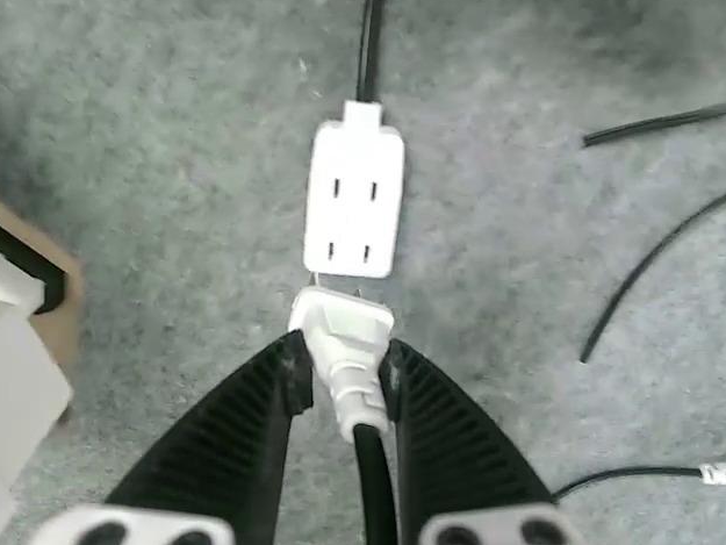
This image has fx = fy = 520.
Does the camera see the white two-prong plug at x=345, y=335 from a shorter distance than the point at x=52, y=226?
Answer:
Yes.
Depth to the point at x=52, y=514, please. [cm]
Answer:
24.3 centimeters.
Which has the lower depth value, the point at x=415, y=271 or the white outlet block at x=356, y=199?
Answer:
The white outlet block at x=356, y=199.
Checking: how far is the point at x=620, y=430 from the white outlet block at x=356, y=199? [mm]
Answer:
176 millimeters.
